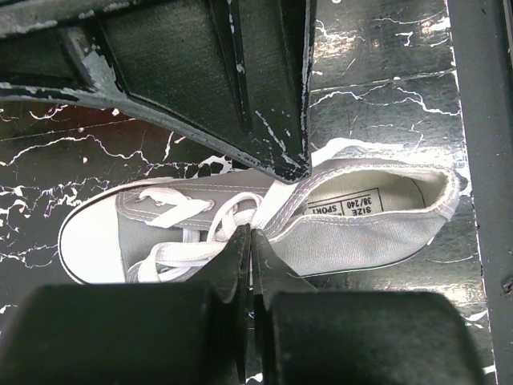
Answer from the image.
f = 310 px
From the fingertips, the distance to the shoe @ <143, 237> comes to 88 millimeters.
